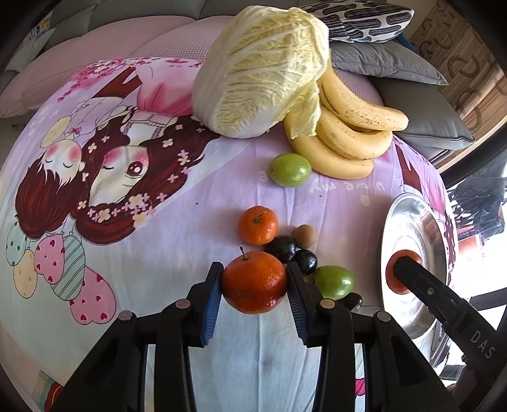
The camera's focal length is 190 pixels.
> Give me the width of the orange, please. (Unit: millimetres) Answer in a sentence.
From the image, the width of the orange is estimated at 37 millimeters.
> Is the cabbage nearer to the camera than the printed bedsheet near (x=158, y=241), or the other way round? Answer in a sentence.
Looking at the printed bedsheet and the cabbage, the camera sits closer to the cabbage.
> Okay, the bowl versus the orange: which one's closer to the camera? Answer in a sentence.
From the camera's viewpoint, the closer of the bowl and the orange is the orange.
